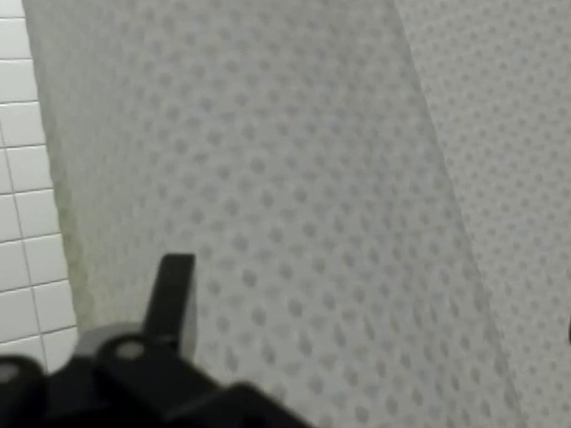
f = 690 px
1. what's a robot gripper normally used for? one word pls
Grasping
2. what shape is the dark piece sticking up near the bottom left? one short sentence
It's a narrow, upright bar with a flat top.
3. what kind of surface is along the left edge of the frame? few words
white tiles with grout lines
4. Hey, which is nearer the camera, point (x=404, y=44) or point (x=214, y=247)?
Point (x=214, y=247).
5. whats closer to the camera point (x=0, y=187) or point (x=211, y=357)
Point (x=211, y=357).
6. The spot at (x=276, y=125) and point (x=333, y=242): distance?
About 3.6 cm.
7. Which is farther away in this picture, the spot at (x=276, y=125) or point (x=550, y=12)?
Point (x=550, y=12).
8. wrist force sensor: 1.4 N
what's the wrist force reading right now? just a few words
1.4 N
